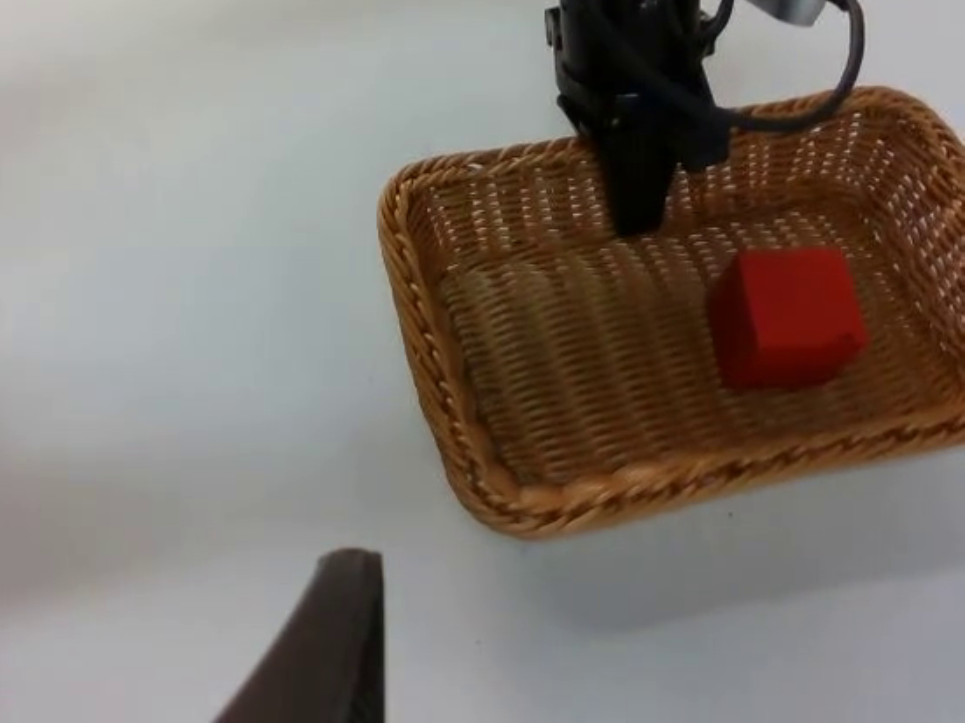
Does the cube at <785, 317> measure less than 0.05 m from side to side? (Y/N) N
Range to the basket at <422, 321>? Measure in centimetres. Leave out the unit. 47.0
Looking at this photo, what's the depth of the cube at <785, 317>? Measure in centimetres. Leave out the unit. 47.8
